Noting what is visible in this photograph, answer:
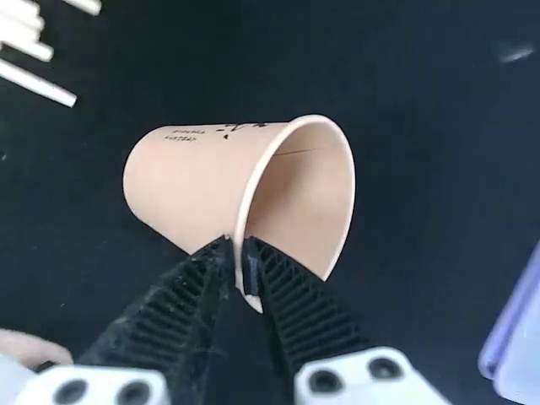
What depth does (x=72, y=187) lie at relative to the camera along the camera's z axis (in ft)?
0.677

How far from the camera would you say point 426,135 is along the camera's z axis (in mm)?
270

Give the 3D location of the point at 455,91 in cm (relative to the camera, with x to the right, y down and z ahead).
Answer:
(13.4, -7.5, 27.2)

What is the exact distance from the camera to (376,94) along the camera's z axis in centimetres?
25.2

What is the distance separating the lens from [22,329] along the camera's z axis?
0.215 metres

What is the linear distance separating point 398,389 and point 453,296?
0.897 feet

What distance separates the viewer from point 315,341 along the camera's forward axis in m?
0.091

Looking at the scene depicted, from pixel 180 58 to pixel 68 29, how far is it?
0.181ft

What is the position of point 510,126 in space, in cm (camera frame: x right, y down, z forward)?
(18.7, -5.4, 29.2)

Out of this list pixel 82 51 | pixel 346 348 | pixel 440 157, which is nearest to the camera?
pixel 346 348

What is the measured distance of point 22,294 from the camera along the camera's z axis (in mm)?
211

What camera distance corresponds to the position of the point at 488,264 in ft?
1.036

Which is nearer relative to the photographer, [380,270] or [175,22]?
[175,22]

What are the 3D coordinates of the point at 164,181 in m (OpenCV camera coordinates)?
(-0.047, -0.008, 0.178)

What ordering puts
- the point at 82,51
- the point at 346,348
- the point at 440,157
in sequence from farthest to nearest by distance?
1. the point at 440,157
2. the point at 82,51
3. the point at 346,348

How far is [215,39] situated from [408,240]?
0.628 ft

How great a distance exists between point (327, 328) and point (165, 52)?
0.171m

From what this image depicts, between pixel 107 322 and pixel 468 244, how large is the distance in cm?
26.9

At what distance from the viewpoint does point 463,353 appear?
0.335m

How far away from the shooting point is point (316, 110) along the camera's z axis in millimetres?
240

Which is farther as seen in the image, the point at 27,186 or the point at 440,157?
the point at 440,157

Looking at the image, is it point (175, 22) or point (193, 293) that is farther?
point (175, 22)

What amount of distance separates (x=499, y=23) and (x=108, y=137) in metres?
0.278
